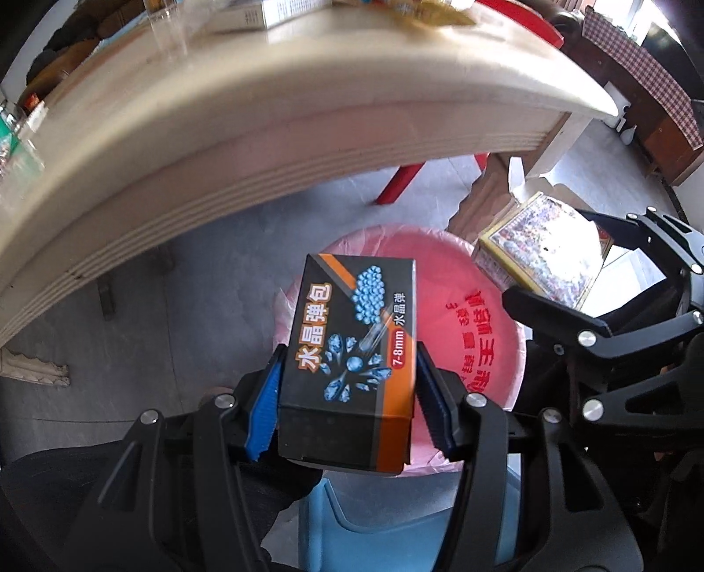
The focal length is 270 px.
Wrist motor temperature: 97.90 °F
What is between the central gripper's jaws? a black and orange box
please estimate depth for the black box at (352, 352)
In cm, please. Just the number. 9.9
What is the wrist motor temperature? 97.90 °F
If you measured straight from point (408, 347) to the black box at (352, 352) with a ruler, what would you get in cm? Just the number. 2.1
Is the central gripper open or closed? It is closed on the item between its jaws.
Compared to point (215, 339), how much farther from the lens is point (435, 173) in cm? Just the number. 15.2
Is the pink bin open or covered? The pink bin is open at the top.
